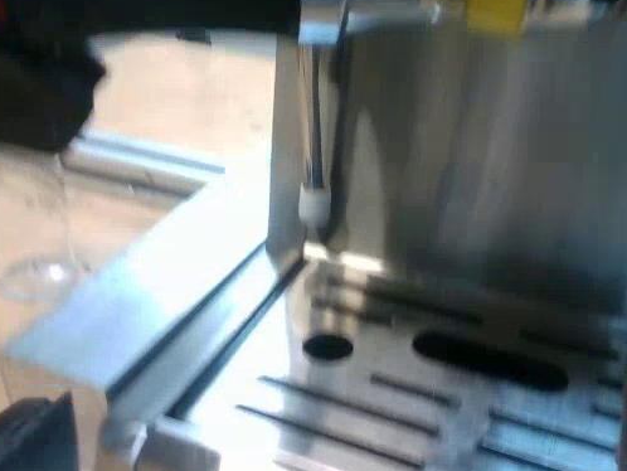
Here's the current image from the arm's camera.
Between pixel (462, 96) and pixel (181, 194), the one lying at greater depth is pixel (181, 194).
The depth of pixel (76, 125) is 19.8cm.
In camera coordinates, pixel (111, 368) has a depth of 28.1cm.
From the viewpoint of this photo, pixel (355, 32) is 28.2cm away.
